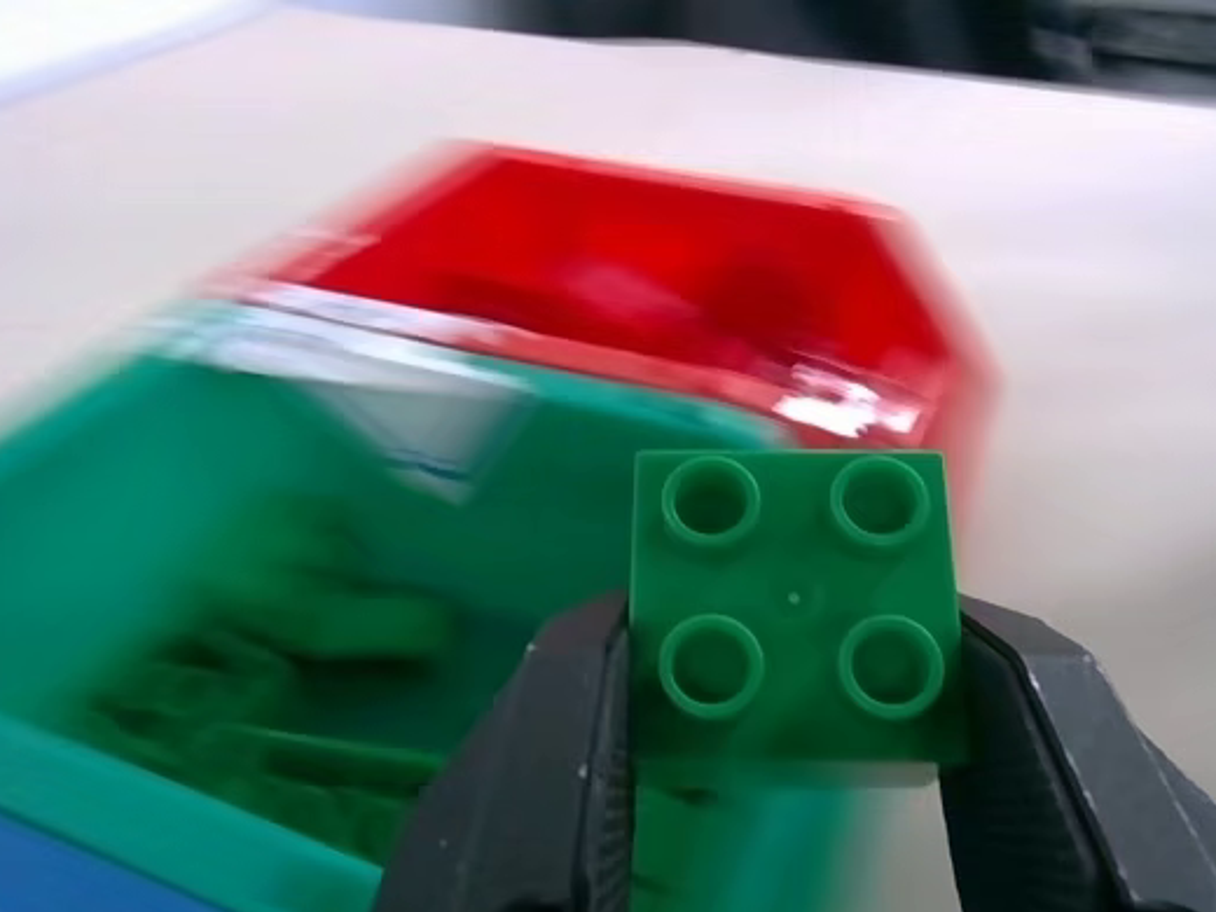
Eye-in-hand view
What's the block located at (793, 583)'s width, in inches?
1.3 in
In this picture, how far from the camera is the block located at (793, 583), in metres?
Estimated at 0.093 m.
